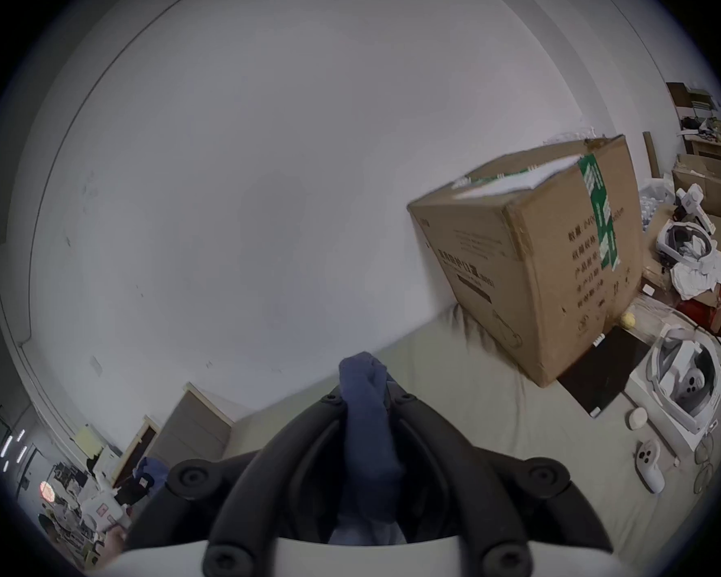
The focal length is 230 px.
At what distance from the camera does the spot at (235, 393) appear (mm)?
1107 mm.
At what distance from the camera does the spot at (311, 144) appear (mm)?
763 mm.
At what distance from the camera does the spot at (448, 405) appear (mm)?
591 mm.
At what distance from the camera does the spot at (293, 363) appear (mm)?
1059 mm.
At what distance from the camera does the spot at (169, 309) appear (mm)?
928 mm.
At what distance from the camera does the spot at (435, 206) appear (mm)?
594 mm.
